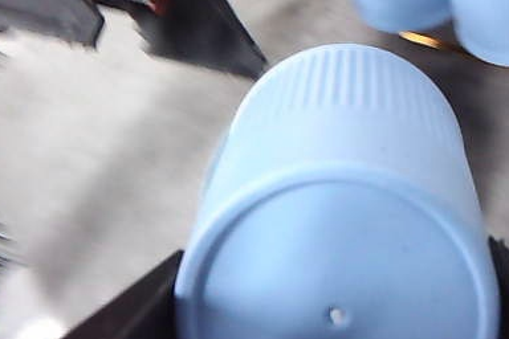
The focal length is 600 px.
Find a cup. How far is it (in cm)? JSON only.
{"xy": [338, 290], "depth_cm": 9.6}
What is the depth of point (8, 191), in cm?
58.6
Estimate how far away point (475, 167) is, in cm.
31.3
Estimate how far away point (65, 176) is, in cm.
53.9
